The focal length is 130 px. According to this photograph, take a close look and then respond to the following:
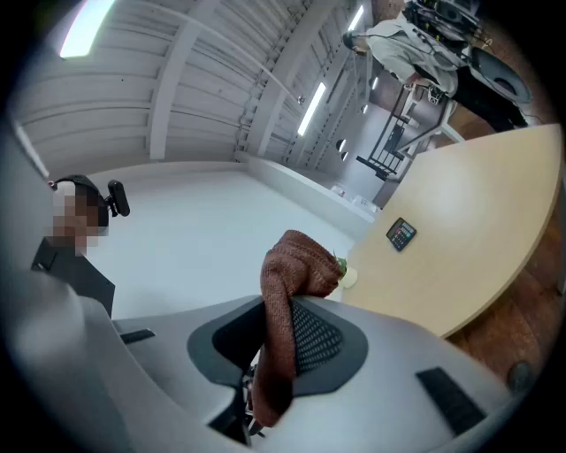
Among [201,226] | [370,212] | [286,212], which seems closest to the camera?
[201,226]

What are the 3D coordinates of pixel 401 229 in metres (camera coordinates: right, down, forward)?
(0.541, 0.019, 0.480)

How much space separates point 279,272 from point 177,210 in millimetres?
1009

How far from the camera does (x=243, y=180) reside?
1.704m

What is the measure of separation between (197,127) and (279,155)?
2.306 meters

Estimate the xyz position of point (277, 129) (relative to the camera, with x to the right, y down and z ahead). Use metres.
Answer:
(-0.107, -2.149, 2.603)

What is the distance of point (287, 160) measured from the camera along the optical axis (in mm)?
3802

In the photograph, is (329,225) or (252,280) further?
(329,225)

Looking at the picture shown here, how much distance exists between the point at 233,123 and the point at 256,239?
77.35 inches

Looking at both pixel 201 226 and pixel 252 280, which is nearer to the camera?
pixel 252 280

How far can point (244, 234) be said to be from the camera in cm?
87.2

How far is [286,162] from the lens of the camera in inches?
150.63

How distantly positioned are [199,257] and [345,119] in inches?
282.00

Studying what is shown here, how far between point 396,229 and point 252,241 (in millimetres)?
812

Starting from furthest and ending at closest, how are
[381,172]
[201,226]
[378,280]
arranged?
[381,172], [201,226], [378,280]

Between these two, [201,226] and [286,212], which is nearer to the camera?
[201,226]

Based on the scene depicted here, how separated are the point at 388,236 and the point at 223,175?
1776 mm

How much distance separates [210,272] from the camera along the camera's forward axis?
1.859 feet

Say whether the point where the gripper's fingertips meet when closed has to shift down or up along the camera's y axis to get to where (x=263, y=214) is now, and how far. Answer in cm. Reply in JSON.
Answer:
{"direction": "up", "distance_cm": 15.1}

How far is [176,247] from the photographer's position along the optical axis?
0.581 m

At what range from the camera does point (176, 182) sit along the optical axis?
3.392ft

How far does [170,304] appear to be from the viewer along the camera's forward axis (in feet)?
1.219

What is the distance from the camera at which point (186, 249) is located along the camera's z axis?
598mm

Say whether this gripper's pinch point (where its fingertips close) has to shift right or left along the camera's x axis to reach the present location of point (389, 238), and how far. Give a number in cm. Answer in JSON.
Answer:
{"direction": "right", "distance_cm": 53.0}

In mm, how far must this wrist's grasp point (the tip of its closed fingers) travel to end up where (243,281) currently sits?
567

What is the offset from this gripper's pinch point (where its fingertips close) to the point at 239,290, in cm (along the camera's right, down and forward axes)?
(-18.7, 24.3, 44.7)

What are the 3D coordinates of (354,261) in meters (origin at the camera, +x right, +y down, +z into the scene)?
(0.536, 0.268, 0.900)
